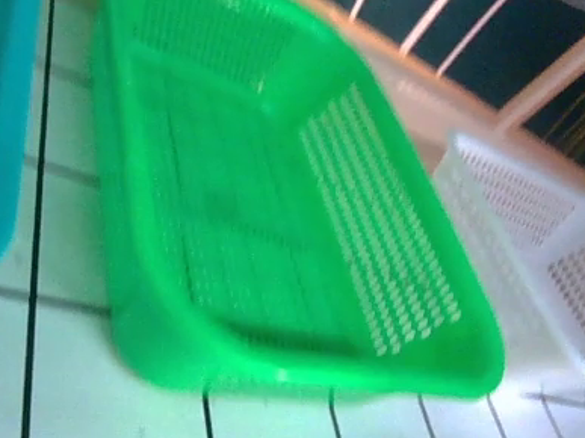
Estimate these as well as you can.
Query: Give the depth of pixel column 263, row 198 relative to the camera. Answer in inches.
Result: 19.2in, roughly.
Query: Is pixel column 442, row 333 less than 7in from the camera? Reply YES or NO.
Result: NO
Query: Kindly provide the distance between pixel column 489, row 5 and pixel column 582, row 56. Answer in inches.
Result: About 5.9in, straight-line.
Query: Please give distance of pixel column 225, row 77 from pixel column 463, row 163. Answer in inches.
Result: It comes to 8.9in.
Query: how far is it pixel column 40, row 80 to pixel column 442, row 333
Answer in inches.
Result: About 12.9in.
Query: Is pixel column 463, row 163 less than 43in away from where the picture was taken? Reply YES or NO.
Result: YES
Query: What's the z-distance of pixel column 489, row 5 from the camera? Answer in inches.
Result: The camera is 23.4in from pixel column 489, row 5.
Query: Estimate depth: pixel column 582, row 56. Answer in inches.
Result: Estimated at 26.3in.
